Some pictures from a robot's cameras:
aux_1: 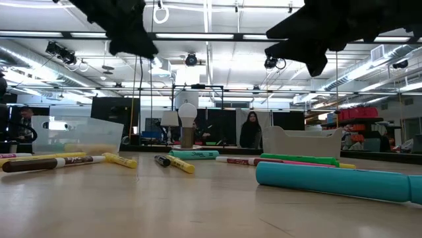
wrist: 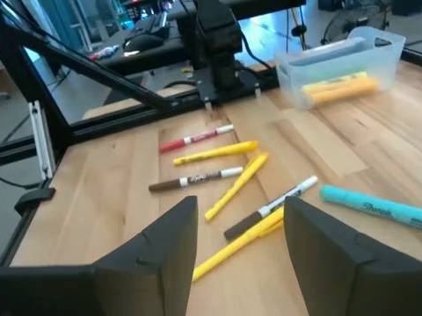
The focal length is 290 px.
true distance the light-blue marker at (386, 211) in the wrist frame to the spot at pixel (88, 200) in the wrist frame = 38.9 centimetres
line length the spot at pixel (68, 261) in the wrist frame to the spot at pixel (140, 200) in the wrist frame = 11.4 centimetres
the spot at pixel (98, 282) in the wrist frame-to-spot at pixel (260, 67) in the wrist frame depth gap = 63.9 centimetres
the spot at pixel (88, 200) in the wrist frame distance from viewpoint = 42.8 centimetres
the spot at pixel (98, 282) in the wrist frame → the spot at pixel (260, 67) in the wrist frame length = 69.1 centimetres
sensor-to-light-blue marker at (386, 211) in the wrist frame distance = 28.1 centimetres
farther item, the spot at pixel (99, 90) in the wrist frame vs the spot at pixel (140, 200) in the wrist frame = the spot at pixel (99, 90) in the wrist frame
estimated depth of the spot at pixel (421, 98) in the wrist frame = 44.8 centimetres
